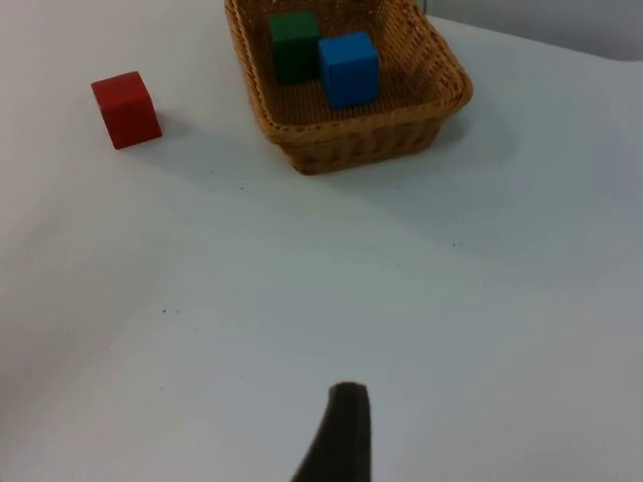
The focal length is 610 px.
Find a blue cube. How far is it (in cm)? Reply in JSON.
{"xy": [349, 62], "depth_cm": 58.9}
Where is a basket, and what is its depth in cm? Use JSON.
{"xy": [425, 85], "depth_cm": 61.1}
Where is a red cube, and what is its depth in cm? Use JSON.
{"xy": [124, 97], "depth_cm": 58.8}
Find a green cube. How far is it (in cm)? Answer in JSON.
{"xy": [295, 35], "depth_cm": 62.5}
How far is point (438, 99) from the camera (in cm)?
58.7
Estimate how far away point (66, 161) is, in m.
0.610
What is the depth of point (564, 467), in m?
0.390
